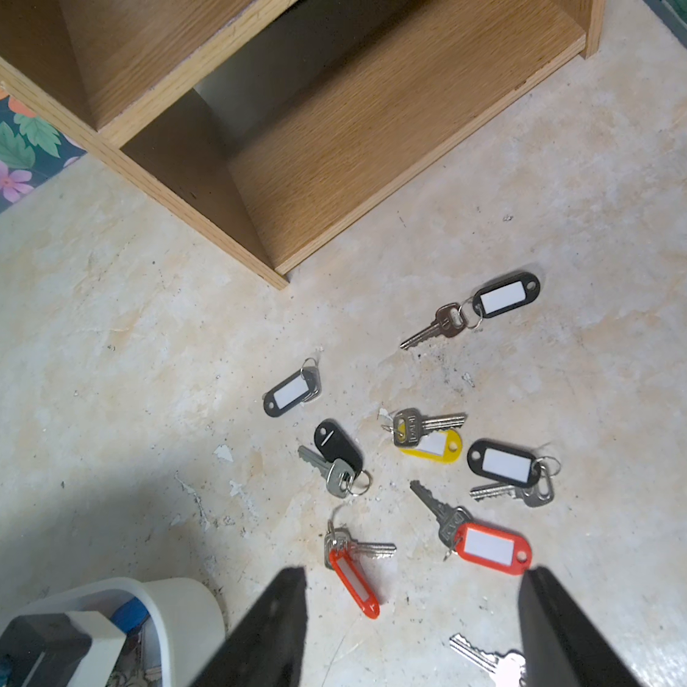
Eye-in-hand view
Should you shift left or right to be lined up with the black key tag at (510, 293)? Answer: right
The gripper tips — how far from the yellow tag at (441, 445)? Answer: ~8 in
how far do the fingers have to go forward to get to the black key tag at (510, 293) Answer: ~9 in
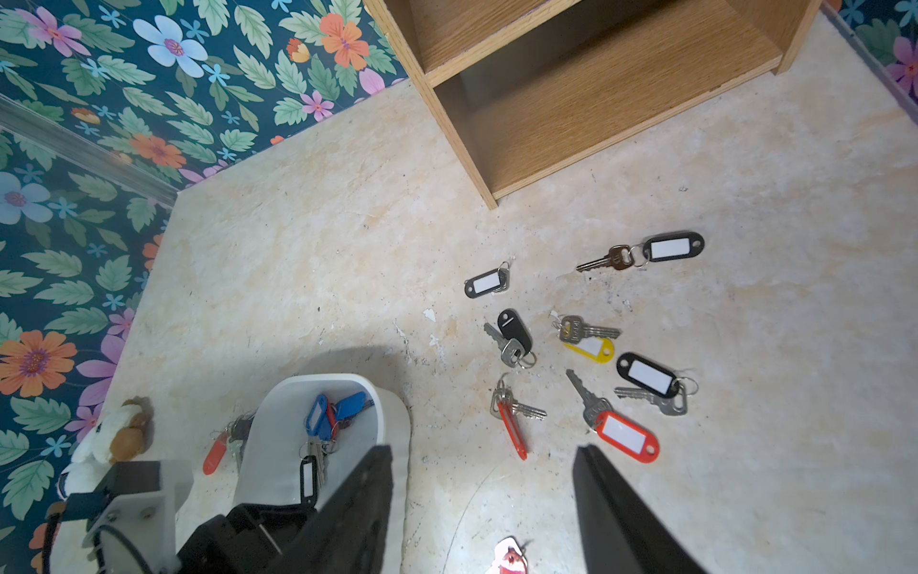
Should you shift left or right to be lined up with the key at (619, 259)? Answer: right
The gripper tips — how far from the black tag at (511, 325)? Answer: ~9 in
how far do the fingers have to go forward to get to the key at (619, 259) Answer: ~9 in
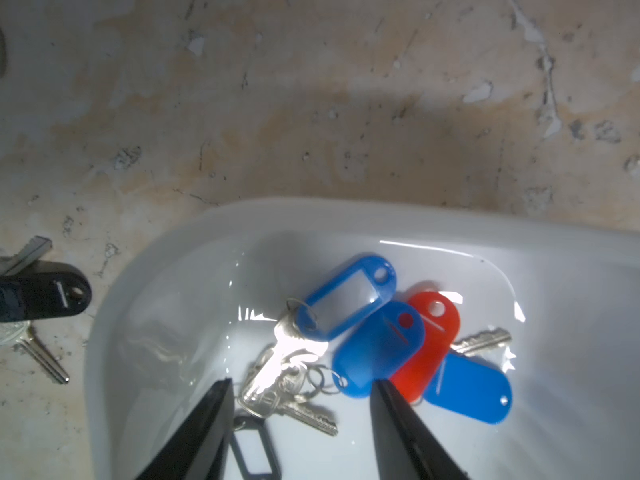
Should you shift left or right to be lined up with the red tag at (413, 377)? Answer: right
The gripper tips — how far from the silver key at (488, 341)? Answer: ~3 in
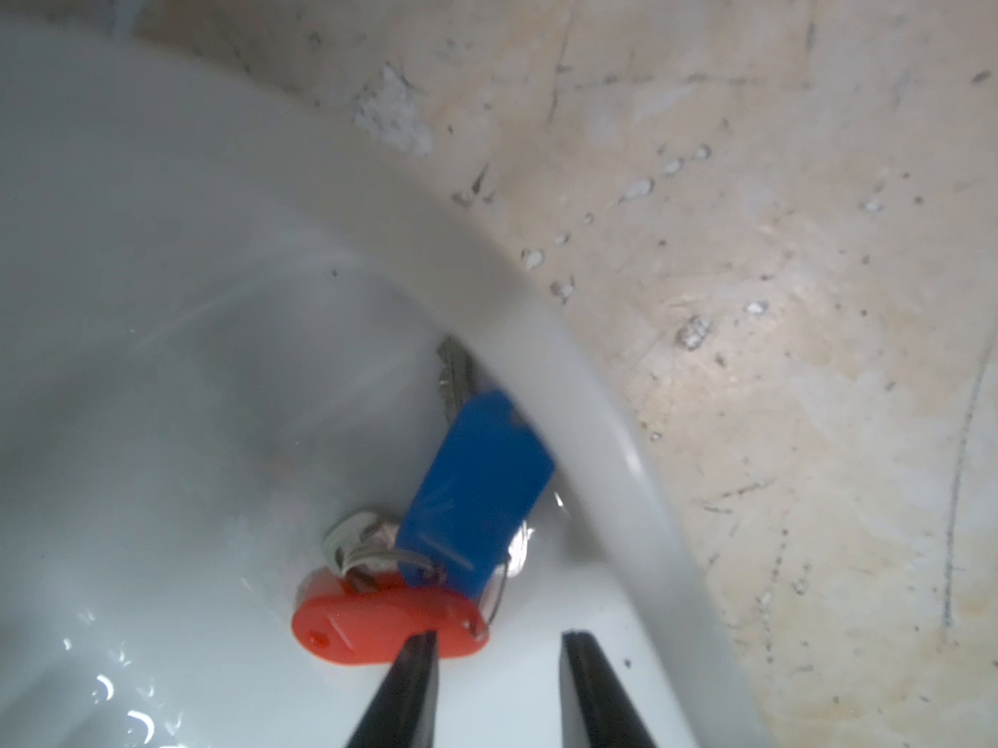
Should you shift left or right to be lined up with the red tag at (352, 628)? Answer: left
